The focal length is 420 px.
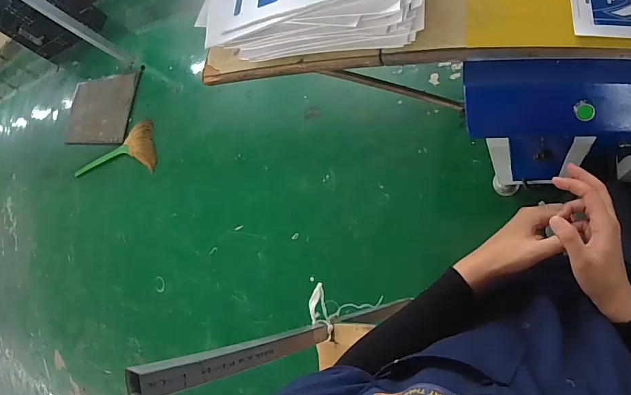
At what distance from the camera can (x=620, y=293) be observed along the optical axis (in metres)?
0.322

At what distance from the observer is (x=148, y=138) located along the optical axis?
2.165 m

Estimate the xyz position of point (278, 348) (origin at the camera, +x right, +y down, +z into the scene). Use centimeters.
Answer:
(-6.7, 22.3, 60.8)

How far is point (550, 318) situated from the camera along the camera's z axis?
361mm

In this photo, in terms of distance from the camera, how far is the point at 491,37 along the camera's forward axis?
442mm

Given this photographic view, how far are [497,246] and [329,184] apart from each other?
1232 millimetres

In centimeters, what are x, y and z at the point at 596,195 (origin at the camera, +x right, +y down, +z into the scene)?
(27.3, 0.1, 34.6)

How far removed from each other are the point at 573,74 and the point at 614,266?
0.785ft

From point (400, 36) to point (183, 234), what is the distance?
1715mm

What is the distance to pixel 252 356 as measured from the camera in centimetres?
54.3

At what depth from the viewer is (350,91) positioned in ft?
5.521

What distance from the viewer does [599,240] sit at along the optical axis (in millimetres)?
332

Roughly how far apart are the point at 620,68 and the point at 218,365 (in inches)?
23.82

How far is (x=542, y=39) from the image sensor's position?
0.411m

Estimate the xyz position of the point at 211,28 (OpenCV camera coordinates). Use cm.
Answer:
(-14.2, -19.8, 48.3)

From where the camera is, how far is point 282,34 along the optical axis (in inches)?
18.36
